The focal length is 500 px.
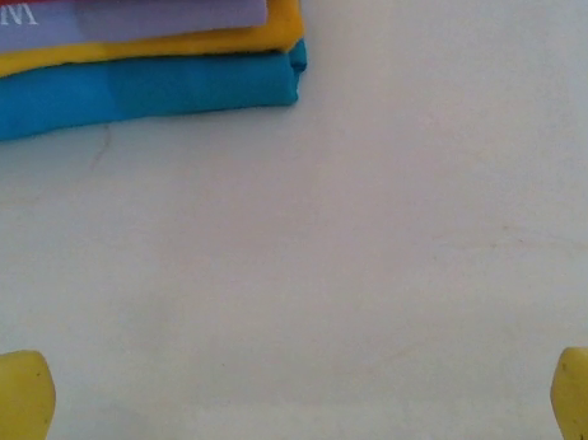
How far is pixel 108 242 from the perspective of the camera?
172mm

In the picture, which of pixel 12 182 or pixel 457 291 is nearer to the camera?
pixel 457 291

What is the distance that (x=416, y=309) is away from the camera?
0.146 meters

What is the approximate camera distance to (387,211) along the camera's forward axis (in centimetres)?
16.6

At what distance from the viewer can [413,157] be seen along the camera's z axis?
178 millimetres

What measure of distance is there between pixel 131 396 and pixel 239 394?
31 mm

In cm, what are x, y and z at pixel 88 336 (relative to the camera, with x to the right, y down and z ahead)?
(-6.2, 3.5, 15.3)

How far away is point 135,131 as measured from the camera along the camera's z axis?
7.92 inches

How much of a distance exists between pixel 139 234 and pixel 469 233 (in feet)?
0.358

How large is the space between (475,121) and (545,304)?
2.90 inches

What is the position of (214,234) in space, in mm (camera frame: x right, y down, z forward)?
(-27, 5, 169)

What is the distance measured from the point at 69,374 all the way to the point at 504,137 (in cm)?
16.2

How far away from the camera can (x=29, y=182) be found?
0.193 m

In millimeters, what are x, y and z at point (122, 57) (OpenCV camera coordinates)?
(-62, -59, 177)

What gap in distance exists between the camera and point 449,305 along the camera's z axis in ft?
0.477

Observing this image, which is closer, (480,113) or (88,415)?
(88,415)

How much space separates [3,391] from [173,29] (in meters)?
0.124

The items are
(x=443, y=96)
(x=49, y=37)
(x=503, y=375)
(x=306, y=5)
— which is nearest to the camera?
(x=503, y=375)

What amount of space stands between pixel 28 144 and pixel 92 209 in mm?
52

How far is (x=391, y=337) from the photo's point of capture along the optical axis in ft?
0.466

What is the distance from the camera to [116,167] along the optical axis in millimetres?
192

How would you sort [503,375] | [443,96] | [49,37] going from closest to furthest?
[503,375]
[49,37]
[443,96]
